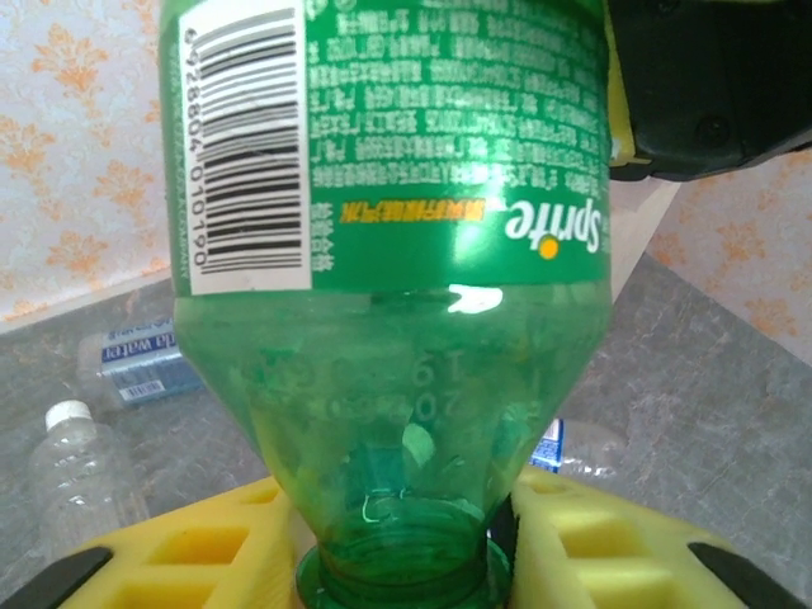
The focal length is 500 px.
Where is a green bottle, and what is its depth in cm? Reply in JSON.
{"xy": [387, 174], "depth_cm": 5.5}
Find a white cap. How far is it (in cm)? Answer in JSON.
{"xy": [71, 409], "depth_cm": 39.1}
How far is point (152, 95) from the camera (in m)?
0.48
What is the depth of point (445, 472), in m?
0.06
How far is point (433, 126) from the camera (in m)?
0.05
